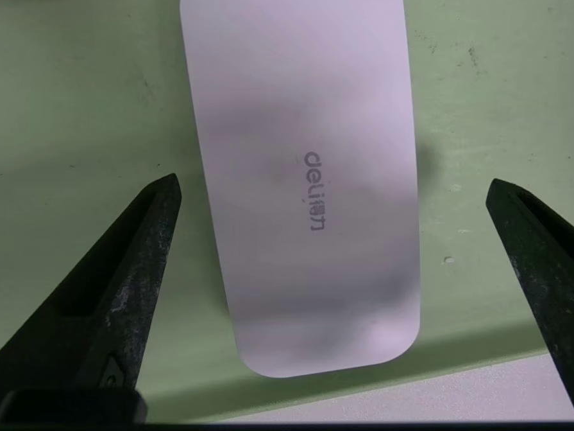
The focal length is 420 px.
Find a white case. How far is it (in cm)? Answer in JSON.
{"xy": [301, 167], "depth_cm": 11.5}
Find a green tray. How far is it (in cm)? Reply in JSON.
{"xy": [20, 130], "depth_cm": 13.6}
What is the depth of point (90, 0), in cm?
12.9
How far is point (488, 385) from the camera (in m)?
0.18
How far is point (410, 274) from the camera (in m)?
0.13
